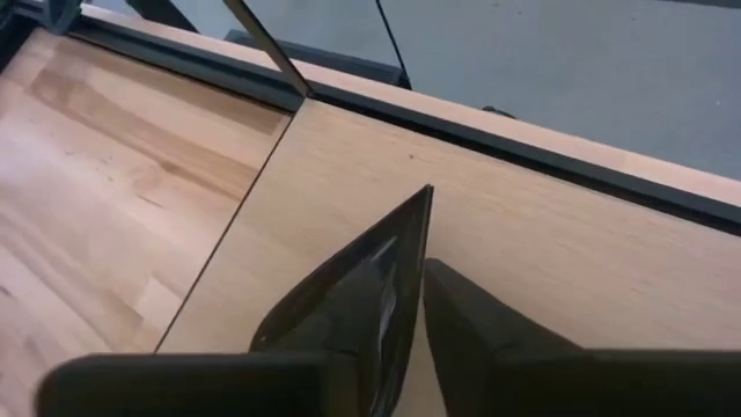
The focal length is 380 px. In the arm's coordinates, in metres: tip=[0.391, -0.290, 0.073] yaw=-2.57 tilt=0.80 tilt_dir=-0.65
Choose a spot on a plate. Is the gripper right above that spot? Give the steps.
Plate: at (403, 279)
Where the gripper would land: (417, 285)
Offset right in the picture ~ -0.005 m
Offset up in the picture ~ 0.002 m
Picture right, in the arm's axes = (cos(yaw), sin(yaw)) = (cos(-2.57), sin(-2.57)) = (-0.841, -0.541)
Picture up, in the arm's axes = (-sin(yaw), cos(yaw)) = (0.541, -0.841)
Move = offset right * picture right + offset up * picture up = -0.005 * (-0.841, -0.541) + 0.002 * (0.541, -0.841) = (0.005, 0.001) m
New position = tip + move = (0.391, -0.290) + (0.005, 0.001) = (0.396, -0.289) m
Distance to move = sqrt(0.005**2 + 0.001**2) = 0.005 m
Lined up (within 0.02 m)? 0.005 < 0.02, so yes
